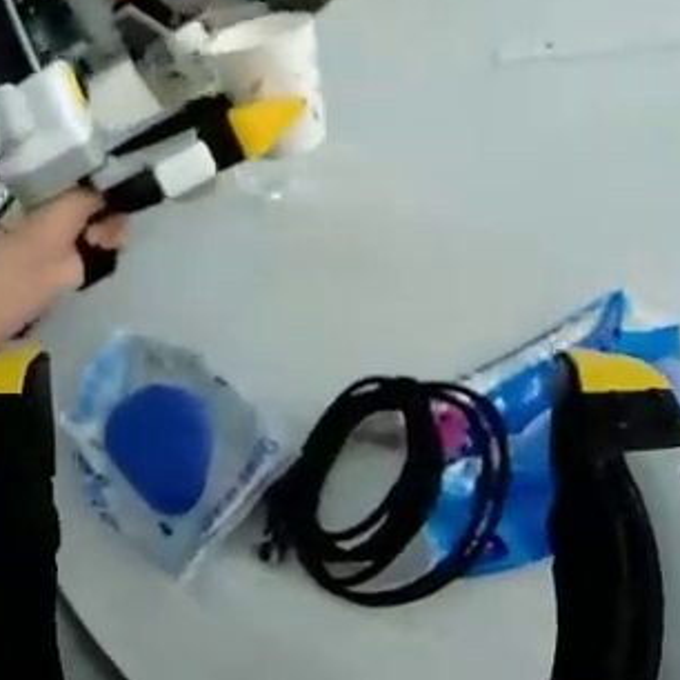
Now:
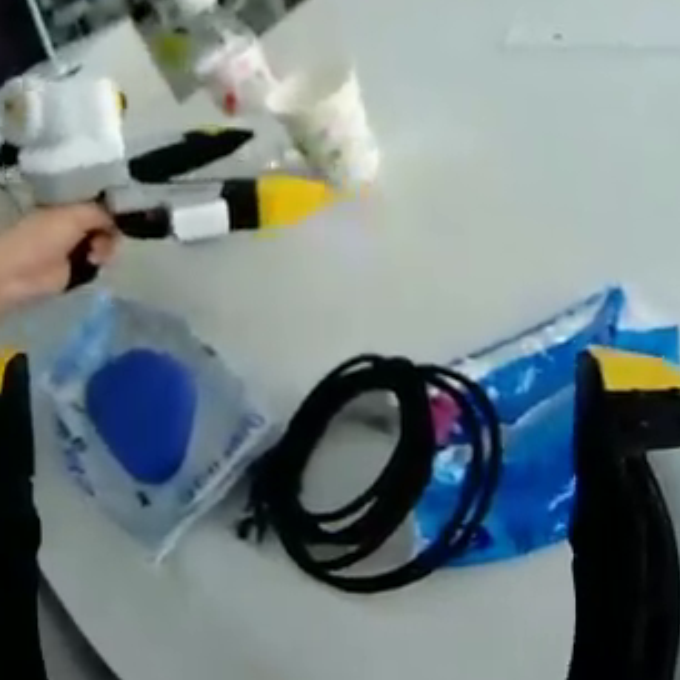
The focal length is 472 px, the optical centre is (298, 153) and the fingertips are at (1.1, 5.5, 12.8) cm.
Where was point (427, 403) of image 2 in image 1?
[434, 419]
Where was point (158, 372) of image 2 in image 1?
[175, 406]
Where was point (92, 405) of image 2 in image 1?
[111, 443]
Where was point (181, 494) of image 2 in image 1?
[201, 522]
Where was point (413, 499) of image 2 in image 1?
[425, 513]
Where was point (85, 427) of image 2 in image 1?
[106, 464]
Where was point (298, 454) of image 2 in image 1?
[314, 475]
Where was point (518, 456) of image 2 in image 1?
[526, 465]
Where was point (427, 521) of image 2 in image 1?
[442, 533]
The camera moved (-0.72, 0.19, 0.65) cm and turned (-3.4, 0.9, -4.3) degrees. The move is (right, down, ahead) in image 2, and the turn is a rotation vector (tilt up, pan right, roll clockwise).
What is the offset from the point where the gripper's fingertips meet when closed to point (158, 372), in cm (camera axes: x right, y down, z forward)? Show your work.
Match in image 1: (175, 406)
Lens distortion: too large to triangulate
Depth ≈ 26.1 cm
Right of the camera ≈ -8.7 cm
Down from the camera ≈ 13.6 cm
From the fingertips = (right, down, depth) - fingertips = (-8.7, 13.6, 26.1) - (1.1, 5.5, 12.8) = (-9.8, 8.1, 13.3) cm
Would the fingertips close on that exact spot? no
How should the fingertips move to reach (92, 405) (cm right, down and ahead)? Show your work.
Match in image 1: (111, 443)
Lens distortion: too large to triangulate
Depth ≈ 26.2 cm
Right of the camera ≈ -13.9 cm
Down from the camera ≈ 17.0 cm
From the fingertips = (right, down, depth) - fingertips = (-13.9, 17.0, 26.2) - (1.1, 5.5, 12.8) = (-15.0, 11.5, 13.4) cm
Would the fingertips close on that exact spot? no
